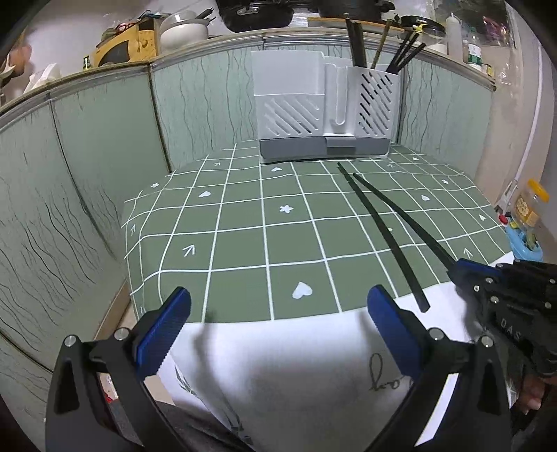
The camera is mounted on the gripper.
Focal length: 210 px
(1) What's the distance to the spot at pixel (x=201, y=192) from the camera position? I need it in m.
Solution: 0.269 m
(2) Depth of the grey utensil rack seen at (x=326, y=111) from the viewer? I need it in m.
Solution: 0.289 m
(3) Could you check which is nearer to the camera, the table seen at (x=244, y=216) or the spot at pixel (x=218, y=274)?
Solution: the spot at pixel (x=218, y=274)
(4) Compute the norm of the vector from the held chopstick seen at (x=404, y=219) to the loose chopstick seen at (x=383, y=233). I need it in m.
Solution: 0.041 m
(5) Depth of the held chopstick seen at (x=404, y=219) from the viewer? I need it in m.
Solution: 0.208 m
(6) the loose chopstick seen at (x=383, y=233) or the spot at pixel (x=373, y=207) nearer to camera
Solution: the loose chopstick seen at (x=383, y=233)
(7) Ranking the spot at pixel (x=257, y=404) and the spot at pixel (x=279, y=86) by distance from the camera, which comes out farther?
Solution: the spot at pixel (x=279, y=86)
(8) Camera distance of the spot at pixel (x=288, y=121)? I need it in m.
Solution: 0.290 m
